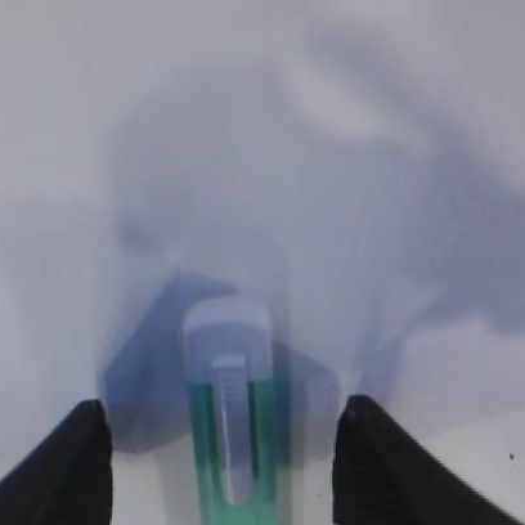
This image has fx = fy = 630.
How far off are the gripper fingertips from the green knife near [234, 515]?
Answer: The green knife near [234, 515] is 1.8 cm away.
